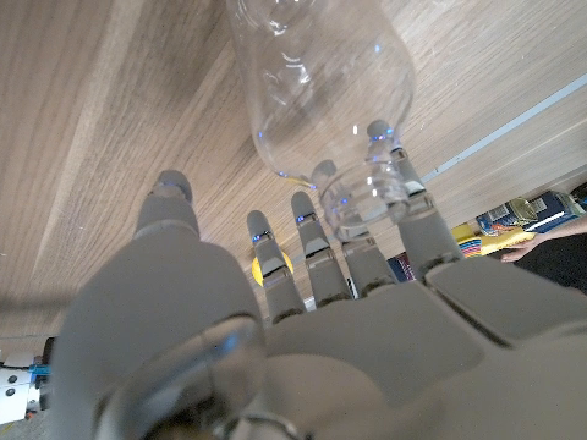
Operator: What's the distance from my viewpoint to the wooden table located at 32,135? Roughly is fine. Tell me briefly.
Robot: Around 18cm.
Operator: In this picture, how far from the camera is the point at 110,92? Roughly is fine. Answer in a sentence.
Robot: It's about 17cm away.
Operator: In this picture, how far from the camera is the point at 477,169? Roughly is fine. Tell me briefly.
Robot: Around 39cm.
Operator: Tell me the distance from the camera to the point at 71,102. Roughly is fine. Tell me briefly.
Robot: Roughly 17cm from the viewpoint.
